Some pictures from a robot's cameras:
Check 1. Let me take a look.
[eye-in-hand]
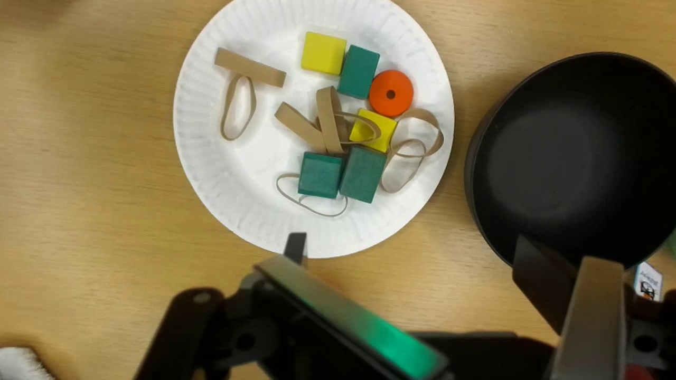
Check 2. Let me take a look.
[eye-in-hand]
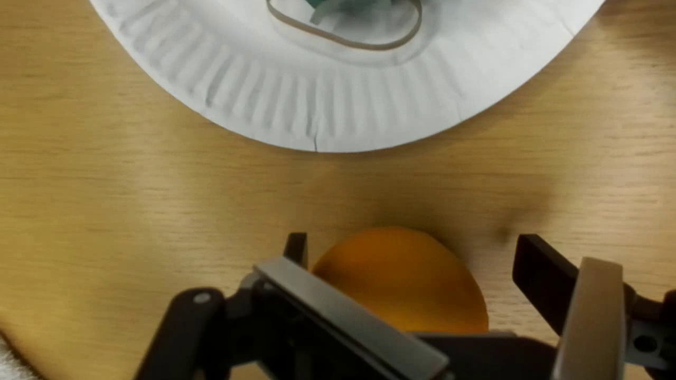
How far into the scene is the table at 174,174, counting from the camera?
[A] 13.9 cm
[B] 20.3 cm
B
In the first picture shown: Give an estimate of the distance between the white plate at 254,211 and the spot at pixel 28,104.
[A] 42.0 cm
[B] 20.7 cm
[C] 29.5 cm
B
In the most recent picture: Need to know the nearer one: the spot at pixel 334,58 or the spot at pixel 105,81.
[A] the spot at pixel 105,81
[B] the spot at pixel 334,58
B
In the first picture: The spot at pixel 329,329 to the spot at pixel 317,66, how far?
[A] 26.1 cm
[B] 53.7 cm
A
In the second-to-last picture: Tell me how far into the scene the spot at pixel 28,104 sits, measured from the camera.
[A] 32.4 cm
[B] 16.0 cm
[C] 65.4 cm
A
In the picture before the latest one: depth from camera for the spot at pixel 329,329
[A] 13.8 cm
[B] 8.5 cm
B
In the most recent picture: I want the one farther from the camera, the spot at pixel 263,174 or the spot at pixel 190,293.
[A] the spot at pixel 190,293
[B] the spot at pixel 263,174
B
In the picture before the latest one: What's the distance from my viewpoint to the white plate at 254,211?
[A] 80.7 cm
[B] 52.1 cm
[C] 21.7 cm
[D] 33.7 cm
D
